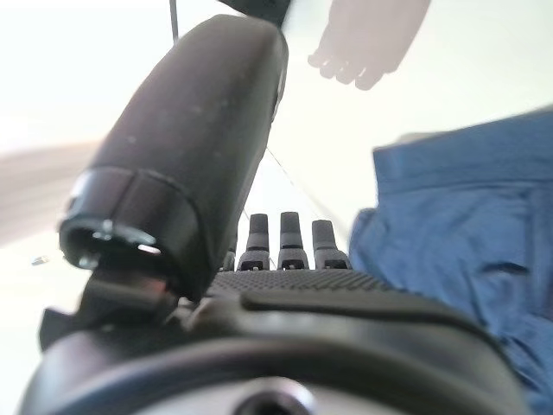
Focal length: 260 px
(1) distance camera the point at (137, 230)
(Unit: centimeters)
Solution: 4.1 centimeters.
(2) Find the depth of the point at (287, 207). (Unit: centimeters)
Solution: 62.8 centimeters.
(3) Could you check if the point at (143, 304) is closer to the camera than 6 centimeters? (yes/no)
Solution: Yes.
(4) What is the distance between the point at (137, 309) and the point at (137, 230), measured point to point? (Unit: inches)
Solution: 0.6 inches.
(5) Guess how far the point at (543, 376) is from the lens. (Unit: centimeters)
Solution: 23.5 centimeters.
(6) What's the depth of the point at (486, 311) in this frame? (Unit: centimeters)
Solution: 27.1 centimeters.
